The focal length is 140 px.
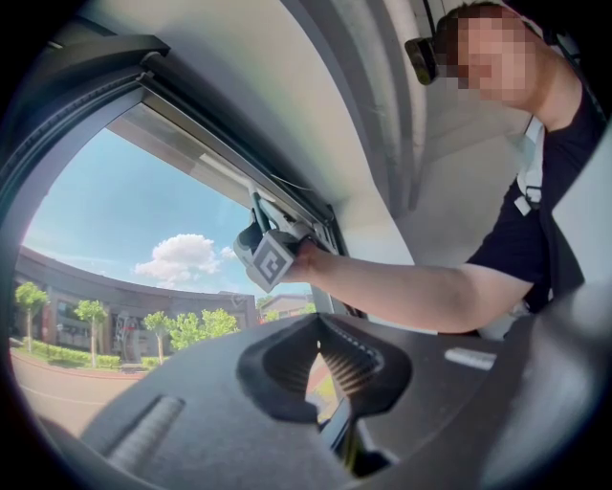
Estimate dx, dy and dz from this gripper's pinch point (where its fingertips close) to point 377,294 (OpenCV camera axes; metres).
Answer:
(0.078, 0.016, 0.070)

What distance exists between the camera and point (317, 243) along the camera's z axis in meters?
0.230

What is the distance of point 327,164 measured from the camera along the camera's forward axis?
52.4 centimetres

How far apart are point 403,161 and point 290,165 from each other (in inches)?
31.75

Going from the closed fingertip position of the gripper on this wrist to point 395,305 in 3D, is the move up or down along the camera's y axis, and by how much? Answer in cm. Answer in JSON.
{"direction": "down", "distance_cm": 3.0}

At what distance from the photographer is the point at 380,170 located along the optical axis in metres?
0.862

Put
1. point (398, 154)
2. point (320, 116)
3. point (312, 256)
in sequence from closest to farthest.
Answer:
1. point (312, 256)
2. point (320, 116)
3. point (398, 154)

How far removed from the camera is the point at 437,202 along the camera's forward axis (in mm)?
1174

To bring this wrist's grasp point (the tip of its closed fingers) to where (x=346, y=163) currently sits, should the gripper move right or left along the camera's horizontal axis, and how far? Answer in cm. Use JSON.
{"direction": "right", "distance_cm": 12.7}

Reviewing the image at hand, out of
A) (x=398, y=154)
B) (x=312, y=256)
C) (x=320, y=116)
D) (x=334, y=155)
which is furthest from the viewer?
(x=398, y=154)

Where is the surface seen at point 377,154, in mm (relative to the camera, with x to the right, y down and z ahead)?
(381, -526, 745)

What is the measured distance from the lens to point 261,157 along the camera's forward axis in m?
0.333

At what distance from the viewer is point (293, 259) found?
0.520ft

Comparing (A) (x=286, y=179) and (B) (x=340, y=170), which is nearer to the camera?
(A) (x=286, y=179)

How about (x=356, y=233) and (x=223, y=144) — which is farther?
(x=356, y=233)

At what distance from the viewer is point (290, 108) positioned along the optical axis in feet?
1.034

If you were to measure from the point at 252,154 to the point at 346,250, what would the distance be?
52.8 centimetres

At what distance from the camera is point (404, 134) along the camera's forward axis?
627 millimetres

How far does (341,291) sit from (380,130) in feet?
2.716

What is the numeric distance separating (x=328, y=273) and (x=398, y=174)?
3.533 ft

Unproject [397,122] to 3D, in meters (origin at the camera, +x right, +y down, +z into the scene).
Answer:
(0.439, -0.626, 0.563)

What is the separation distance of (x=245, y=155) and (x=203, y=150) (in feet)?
0.406

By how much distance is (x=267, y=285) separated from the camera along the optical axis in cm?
17.5

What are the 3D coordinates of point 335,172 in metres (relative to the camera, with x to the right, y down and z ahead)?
(0.092, -0.293, 0.569)

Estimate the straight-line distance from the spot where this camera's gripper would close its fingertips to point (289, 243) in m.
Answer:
0.106

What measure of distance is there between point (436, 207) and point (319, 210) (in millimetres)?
1351
